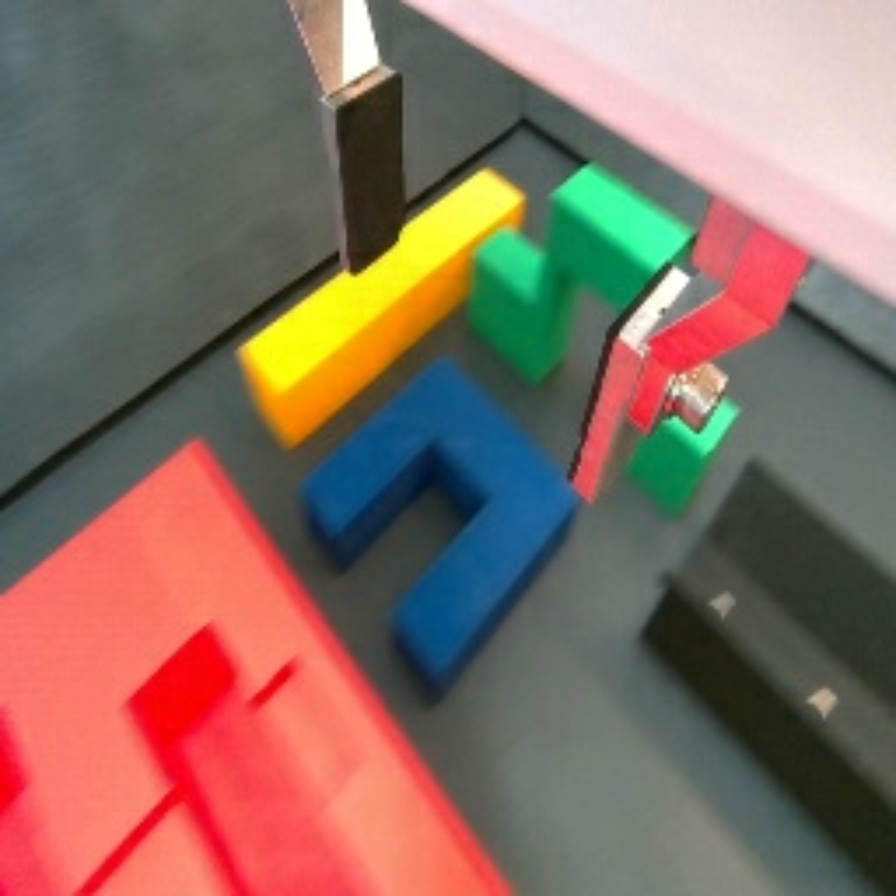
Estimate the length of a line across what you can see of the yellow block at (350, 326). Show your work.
Physical span ~ 20.4 cm
Edges: (256, 408), (514, 187)
Span in pixels = sqrt((514 - 256)**2 + (408 - 187)**2) = 340 px
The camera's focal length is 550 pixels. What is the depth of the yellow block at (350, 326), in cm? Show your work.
Depth = focal length * physical span / span in pixels = 550 * 20.4 / 340 = 33.0 cm
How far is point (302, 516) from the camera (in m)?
0.296
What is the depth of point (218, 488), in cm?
23.9
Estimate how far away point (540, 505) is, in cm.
26.8
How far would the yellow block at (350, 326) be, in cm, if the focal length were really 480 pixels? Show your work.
Depth = focal length * physical span / span in pixels = 480 * 20.4 / 340 = 28.8 cm
